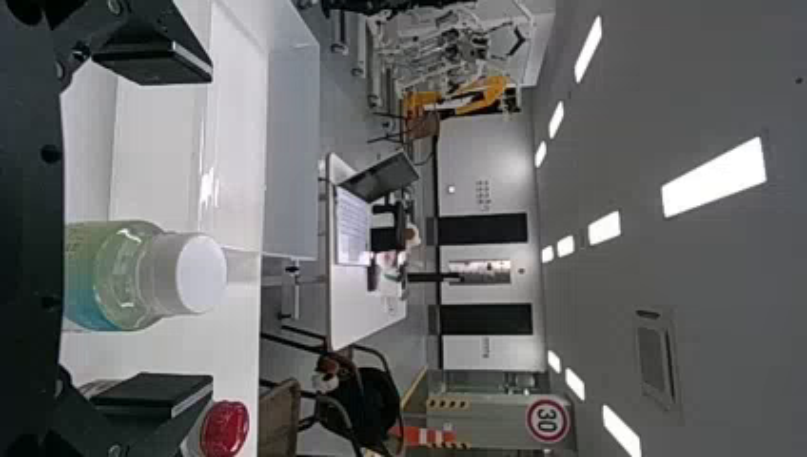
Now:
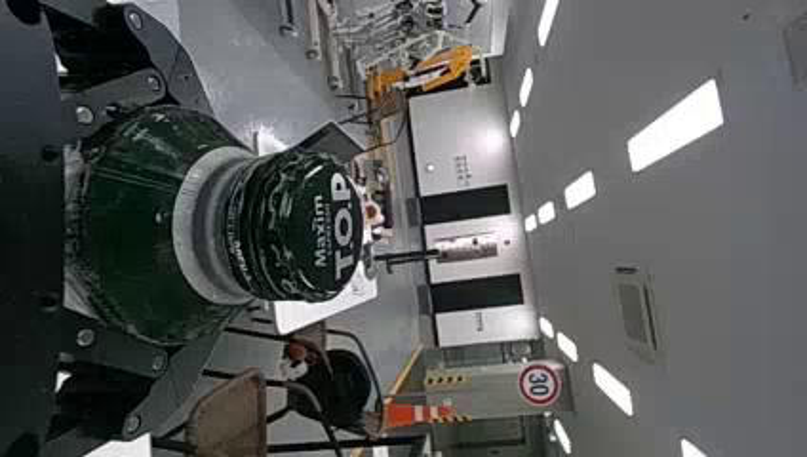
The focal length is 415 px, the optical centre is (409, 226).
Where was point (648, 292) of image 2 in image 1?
[669, 340]
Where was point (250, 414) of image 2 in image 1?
[284, 423]
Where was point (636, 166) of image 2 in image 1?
[668, 212]
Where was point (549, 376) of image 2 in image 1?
[558, 412]
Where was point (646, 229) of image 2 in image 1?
[672, 276]
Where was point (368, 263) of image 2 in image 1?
[403, 285]
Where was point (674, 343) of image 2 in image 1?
[693, 395]
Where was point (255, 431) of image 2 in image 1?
[287, 439]
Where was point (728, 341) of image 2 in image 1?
[754, 401]
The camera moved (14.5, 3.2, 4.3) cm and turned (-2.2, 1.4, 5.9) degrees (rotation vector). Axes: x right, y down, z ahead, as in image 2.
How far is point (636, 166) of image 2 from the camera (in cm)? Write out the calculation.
Match in image 1: (668, 212)
Lens distortion: small
Without the rotation = (668, 212) rotated by (2.2, -1.4, -5.9) degrees = (651, 171)
Disparity in x = 651 − 636 = 15 px
Pixels from centre = 651 − 409 = 242 px
Depth = (focal length × move right − pixels from centre × move ahead) / disparity = (415 × 14.5 − 242 × 4.3) / 15 = (6017.5 − 1040.6) / 15 = 4976.9 / 15 = 331.8 cm
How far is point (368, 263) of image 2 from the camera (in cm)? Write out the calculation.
Match in image 1: (403, 285)
Lens distortion: small
Without the rotation = (403, 285) rotated by (2.2, -1.4, -5.9) degrees = (398, 270)
Disparity in x = 398 − 368 = 30 px
Pixels from centre = 398 − 409 = -11 px
Depth = (focal length × move right − pixels from centre × move ahead) / disparity = (415 × 14.5 − (-11) × 4.3) / 30 = (6017.5 − (-47.3)) / 30 = 6064.8 / 30 = 202.2 cm
